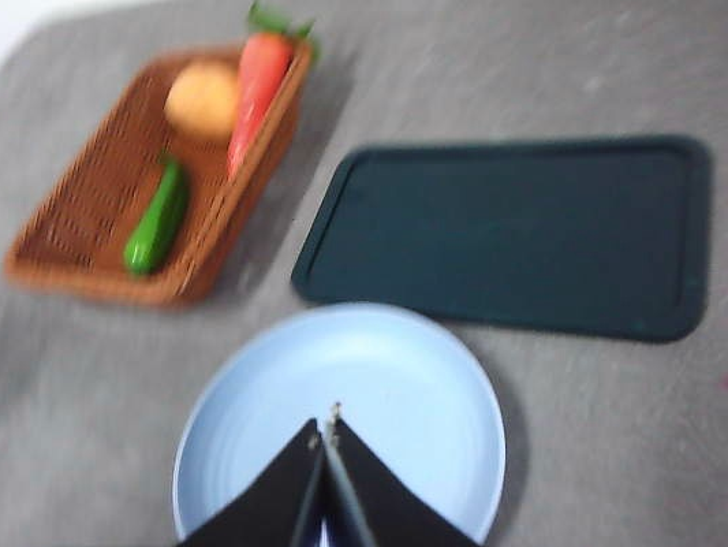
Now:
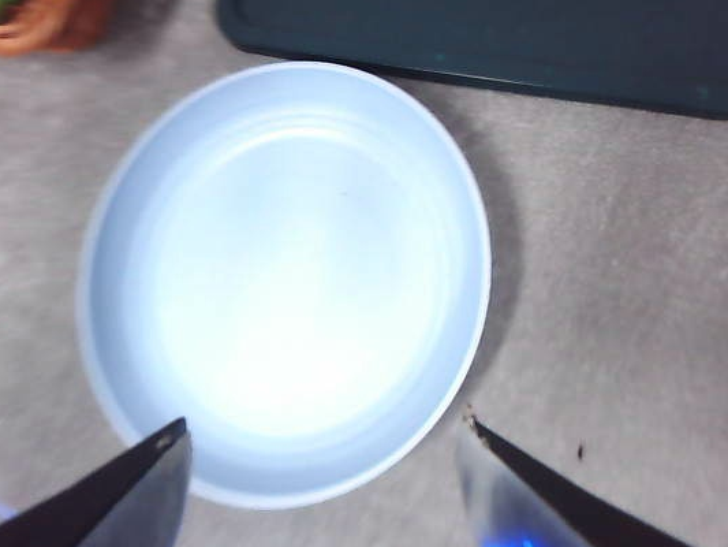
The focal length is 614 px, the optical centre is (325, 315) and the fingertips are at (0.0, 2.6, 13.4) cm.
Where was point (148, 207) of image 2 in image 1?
[233, 407]
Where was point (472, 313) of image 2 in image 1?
[494, 469]
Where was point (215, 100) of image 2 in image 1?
[293, 329]
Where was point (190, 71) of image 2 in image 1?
[271, 316]
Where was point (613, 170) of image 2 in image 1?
[587, 376]
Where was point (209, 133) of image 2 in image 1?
[286, 353]
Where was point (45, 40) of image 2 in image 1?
[171, 296]
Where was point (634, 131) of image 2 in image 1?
[598, 351]
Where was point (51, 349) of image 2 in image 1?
[132, 521]
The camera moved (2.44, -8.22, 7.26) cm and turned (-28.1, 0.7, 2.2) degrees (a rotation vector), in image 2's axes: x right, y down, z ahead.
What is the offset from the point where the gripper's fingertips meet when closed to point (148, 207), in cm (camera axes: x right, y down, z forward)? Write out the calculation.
Same point in image 1: (233, 407)
Lens distortion: small
With the camera's turn undone = (233, 407) rotated by (28.1, -0.7, -2.2) degrees = (218, 101)
Disparity in y = 101 - 207 = -106 px
Pixels from centre = 101 - 315 = -214 px
Depth = (focal length * move down - pixels from centre * move ahead) / disparity = (614 * (-8.22) - (-214) * 7.26) / (-106) = (-5047.08 - (-1553.64)) / (-106) = -3493.44 / (-106) = 33.0 cm
Right of the camera = (x - centre x) * depth / focal length = (148 - 325) * 33.0 / 614 = -9.5 cm
Down from the camera = (y - centre y) * depth / focal length = (207 - 315) * 33.0 / 614 = -5.8 cm
Offset = (right, down, depth) - fingertips = (-9.5, -5.8, 33.0) - (0.0, 2.6, 13.4) = (-9.5, -8.4, 19.6) cm
Between the fingers? no
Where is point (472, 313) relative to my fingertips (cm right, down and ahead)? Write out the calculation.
Same point in image 1: (494, 469)
Lens distortion: small
With the camera's turn undone = (494, 469) rotated by (28.1, -0.7, -2.2) degrees = (486, 155)
Disparity in y = 155 - 313 = -158 px
Pixels from centre = 155 - 315 = -160 px
Depth = (focal length * move down - pixels from centre * move ahead) / disparity = (614 * (-8.22) - (-160) * 7.26) / (-158) = (-5047.08 - (-1161.6)) / (-158) = -3885.48 / (-158) = 24.6 cm
Right of the camera = (x - centre x) * depth / focal length = (472 - 325) * 24.6 / 614 = 5.9 cm
Down from the camera = (y - centre y) * depth / focal length = (313 - 315) * 24.6 / 614 = -0.1 cm
Offset = (right, down, depth) - fingertips = (5.9, -0.1, 24.6) - (0.0, 2.6, 13.4) = (5.9, -2.7, 11.2) cm
Between the fingers? no
